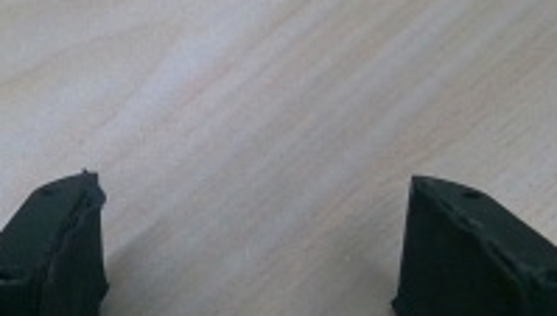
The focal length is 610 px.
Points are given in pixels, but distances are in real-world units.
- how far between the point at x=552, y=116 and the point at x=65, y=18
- 10.7 cm
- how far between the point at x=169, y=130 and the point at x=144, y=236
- 2.3 cm
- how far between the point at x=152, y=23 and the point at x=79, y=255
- 7.1 cm
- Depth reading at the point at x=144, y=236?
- 11.2 cm
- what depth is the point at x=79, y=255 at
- 7.8 cm
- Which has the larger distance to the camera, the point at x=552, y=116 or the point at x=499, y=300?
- the point at x=552, y=116
